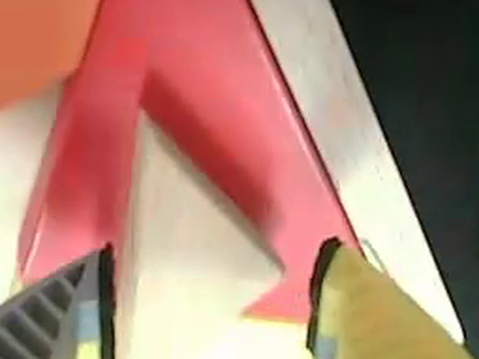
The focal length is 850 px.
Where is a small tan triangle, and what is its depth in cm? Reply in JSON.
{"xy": [200, 265], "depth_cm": 14.0}
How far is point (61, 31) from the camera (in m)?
0.12
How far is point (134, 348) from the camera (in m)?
0.14
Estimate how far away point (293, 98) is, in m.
0.13
